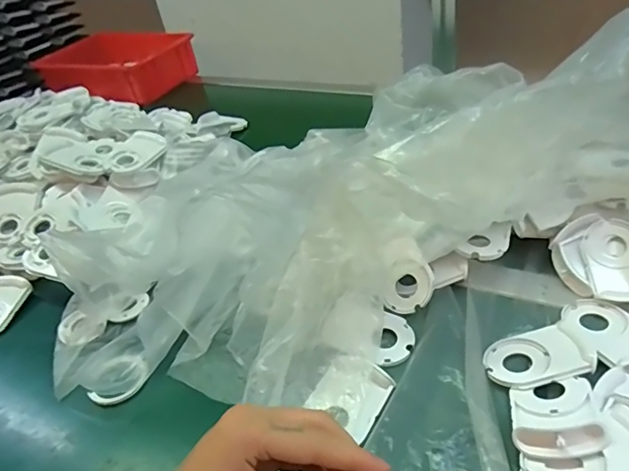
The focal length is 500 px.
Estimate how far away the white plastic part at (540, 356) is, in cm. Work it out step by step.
Edge pixels: (489, 378), (594, 352)
Actual size ≈ 8.8 cm
Size in pixels = √((594 − 489)² + (378 − 352)²) = 108 px
Distance = focal length × actual size / size in pixels = 500 × 8.8 / 108 = 40.7 cm
